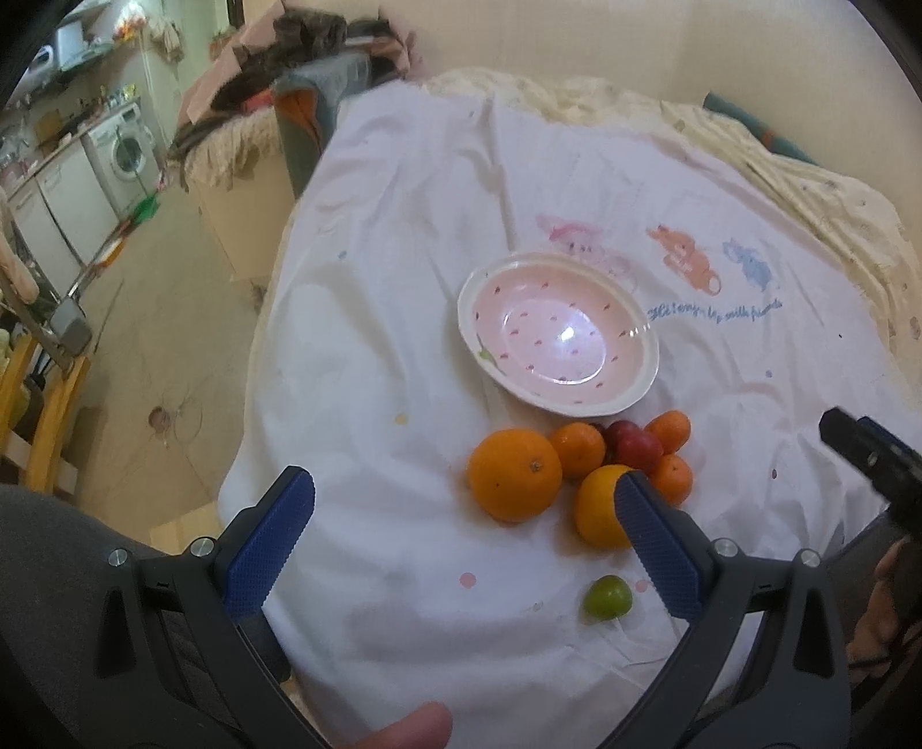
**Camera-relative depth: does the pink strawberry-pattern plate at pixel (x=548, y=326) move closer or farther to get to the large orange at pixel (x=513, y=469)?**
Closer

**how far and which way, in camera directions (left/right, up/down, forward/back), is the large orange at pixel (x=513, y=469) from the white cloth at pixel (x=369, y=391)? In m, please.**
Right 0.102 m / down 0.045 m / back 0.049 m

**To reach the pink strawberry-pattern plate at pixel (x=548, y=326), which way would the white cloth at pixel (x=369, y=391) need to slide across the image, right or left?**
Right

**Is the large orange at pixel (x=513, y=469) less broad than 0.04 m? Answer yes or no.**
No

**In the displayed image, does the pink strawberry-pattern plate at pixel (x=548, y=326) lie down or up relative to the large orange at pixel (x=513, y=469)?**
Up

